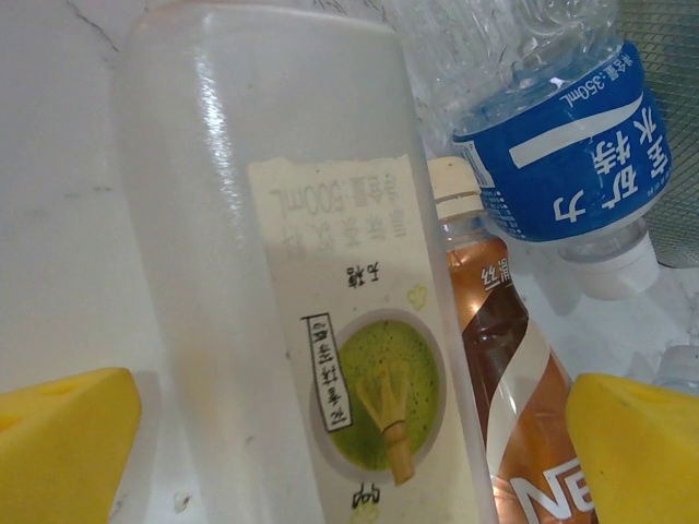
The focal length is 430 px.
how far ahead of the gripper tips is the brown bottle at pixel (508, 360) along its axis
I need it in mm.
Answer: approximately 21 millimetres
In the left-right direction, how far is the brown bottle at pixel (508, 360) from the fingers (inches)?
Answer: 1.7 inches right
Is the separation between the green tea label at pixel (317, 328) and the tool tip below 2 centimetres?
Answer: no
